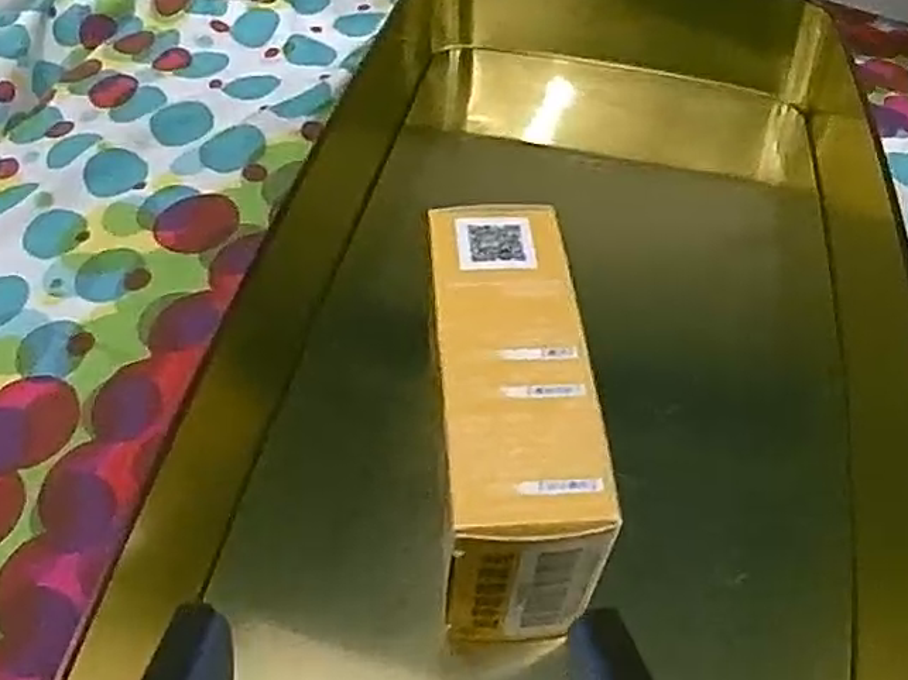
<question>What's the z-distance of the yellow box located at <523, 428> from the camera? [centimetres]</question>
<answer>about 15.7 centimetres</answer>
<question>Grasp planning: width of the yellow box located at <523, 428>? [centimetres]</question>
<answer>about 2.9 centimetres</answer>
